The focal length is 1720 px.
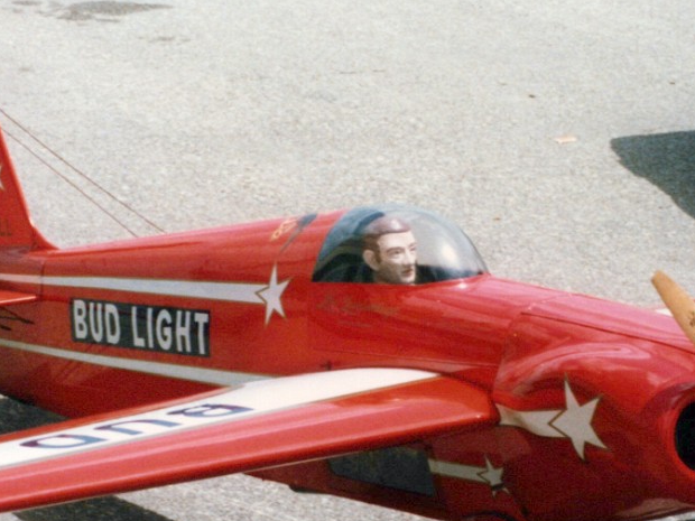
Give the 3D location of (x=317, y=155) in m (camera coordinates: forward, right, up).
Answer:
(6.84, -0.11, 0.41)

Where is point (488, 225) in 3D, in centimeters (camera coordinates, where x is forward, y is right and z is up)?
(612, 50, 12)

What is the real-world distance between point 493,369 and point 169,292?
1018 millimetres

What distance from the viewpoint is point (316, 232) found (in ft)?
13.1

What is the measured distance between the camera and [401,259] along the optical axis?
3.80m

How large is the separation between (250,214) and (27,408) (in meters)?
1.51

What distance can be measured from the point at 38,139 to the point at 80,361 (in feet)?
8.86

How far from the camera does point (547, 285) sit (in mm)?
5591

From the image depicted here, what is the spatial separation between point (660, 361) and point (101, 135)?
14.1 ft

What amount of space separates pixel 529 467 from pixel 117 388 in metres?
1.36

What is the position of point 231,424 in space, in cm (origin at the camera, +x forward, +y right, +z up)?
(347, -23, -33)

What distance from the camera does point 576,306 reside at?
353 cm

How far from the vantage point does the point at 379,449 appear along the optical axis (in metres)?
3.66

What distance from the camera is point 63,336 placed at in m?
4.51

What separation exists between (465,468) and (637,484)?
46cm

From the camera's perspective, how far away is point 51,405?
4.60 metres

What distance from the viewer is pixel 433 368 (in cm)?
368

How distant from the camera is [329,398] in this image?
11.8ft
